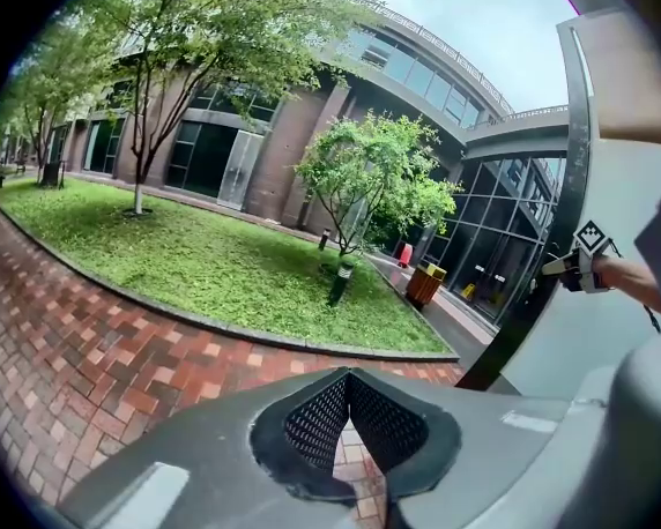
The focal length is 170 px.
| the spot at pixel (281, 232) z-depth (feet) | 14.8 |
| measured depth of the spot at pixel (202, 159) (feet) | 15.4 |
| real distance the spot at pixel (185, 244) to the spot at pixel (202, 159) (feet) | 15.7 |
| more distant: the spot at pixel (229, 183) or the spot at pixel (304, 311) | spot at pixel (229, 183) |
| the spot at pixel (185, 244) distance to camera (feet) | 6.6 |
| measured depth of the spot at pixel (343, 151) (feet) | 7.4 |
